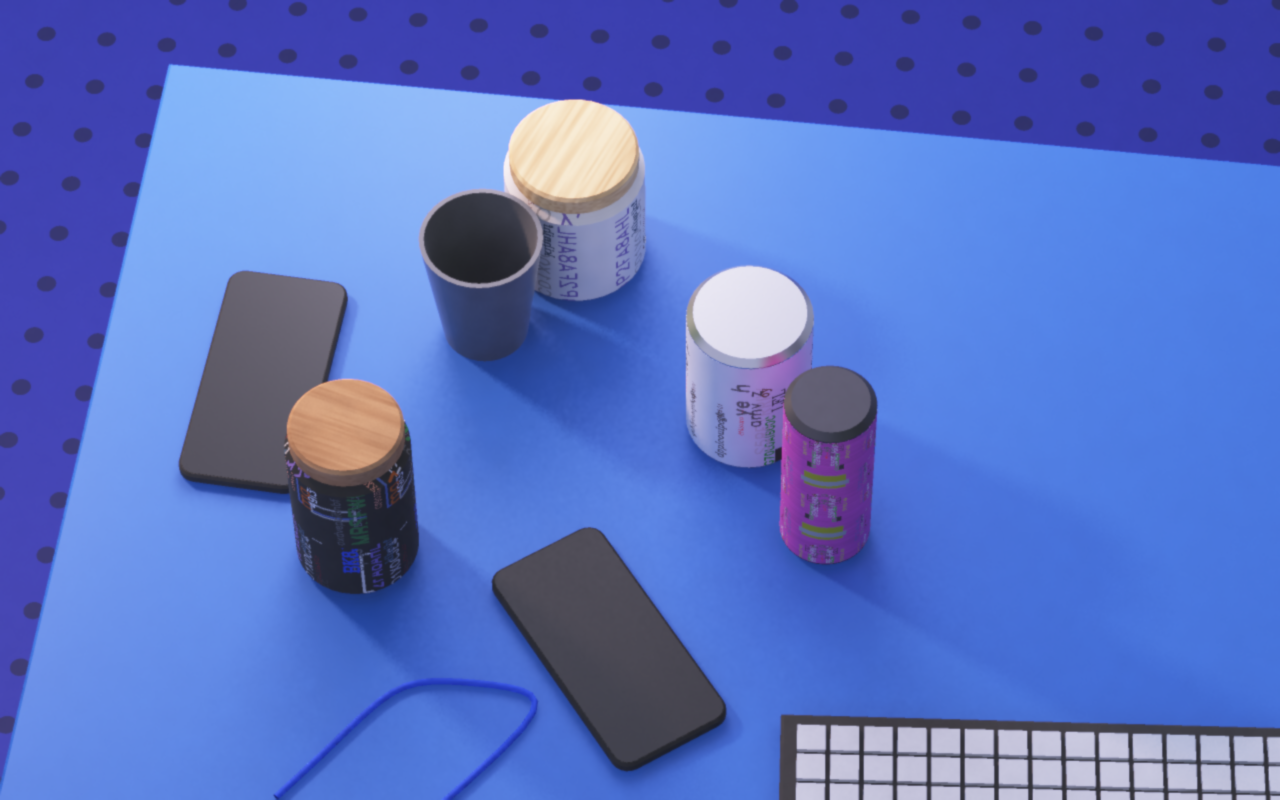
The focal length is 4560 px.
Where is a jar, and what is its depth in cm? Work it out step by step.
Pixel: (351, 486)
Edges: (289, 492), (413, 480)
Size in the image = √((413 - 289)² + (492 - 480)²) = 125 px
Real size ≈ 7.1 cm
Distance = focal length · real size / size in the image = 4560 · 7.1 / 125 = 259.0 cm
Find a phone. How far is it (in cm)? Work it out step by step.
Pixel: (608, 649)
Edges: (557, 683), (659, 612)
Size in the image = √((659 - 557)² + (683 - 612)²) = 124 px
Real size ≈ 7.4 cm
Distance = focal length · real size / size in the image = 4560 · 7.4 / 124 = 272.1 cm
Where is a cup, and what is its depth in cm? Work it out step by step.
Pixel: (482, 270)
Edges: (467, 190), (513, 351)
Size in the image = √((513 - 467)² + (351 - 190)²) = 167 px
Real size ≈ 10.3 cm
Distance = focal length · real size / size in the image = 4560 · 10.3 / 167 = 281.2 cm
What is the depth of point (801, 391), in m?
2.577
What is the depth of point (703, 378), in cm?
264.9
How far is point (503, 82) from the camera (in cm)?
374.7
